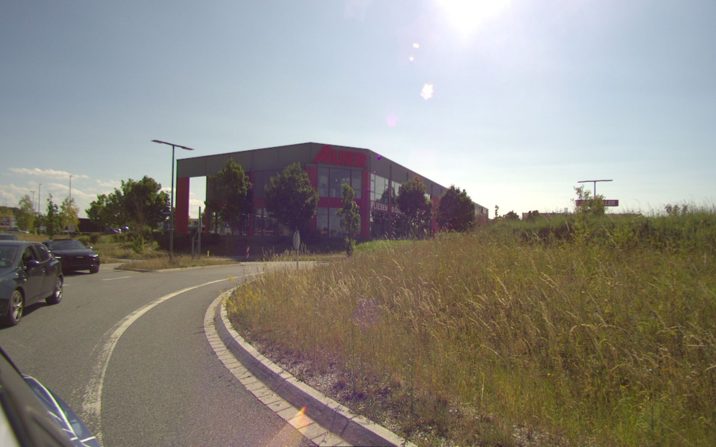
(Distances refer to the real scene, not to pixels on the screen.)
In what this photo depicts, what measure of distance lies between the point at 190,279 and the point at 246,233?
111ft

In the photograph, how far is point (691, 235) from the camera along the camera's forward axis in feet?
19.8

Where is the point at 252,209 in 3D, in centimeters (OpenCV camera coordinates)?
(-1066, -136, 3957)

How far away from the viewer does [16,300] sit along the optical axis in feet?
21.1

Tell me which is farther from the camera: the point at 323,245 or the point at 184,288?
the point at 323,245

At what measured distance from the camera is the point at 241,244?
4158 cm

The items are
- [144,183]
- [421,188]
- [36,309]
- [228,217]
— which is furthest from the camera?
[144,183]

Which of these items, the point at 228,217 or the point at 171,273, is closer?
the point at 171,273

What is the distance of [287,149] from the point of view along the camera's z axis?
4406 centimetres

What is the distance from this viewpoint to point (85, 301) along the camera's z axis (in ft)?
29.6

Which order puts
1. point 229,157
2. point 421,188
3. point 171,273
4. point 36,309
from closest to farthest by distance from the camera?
point 36,309 → point 171,273 → point 421,188 → point 229,157

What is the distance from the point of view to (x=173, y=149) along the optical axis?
72.5 feet

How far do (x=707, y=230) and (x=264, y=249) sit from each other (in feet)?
117

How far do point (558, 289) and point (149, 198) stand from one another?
4566 cm

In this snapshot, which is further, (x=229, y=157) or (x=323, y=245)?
(x=229, y=157)

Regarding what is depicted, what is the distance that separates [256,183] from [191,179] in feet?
40.7

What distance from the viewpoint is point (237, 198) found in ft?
123

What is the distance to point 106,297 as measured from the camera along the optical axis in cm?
959

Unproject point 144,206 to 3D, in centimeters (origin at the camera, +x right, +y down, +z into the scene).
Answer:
(-2353, -178, 4208)

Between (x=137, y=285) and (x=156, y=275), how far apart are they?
4.10 meters

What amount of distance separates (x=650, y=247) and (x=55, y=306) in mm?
12168

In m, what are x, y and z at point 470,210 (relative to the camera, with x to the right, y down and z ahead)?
(18.70, -1.80, 58.79)

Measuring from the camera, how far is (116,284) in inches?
519
